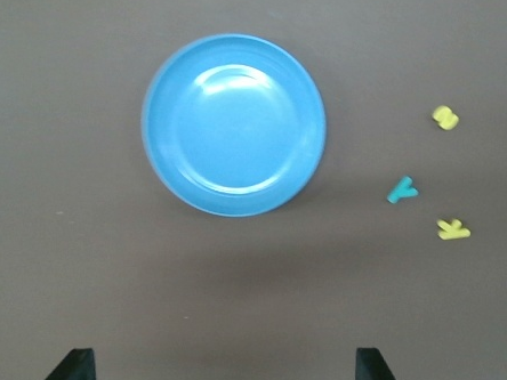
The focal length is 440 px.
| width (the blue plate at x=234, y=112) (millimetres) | 198 |
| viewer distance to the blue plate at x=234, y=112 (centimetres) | 49.6 |
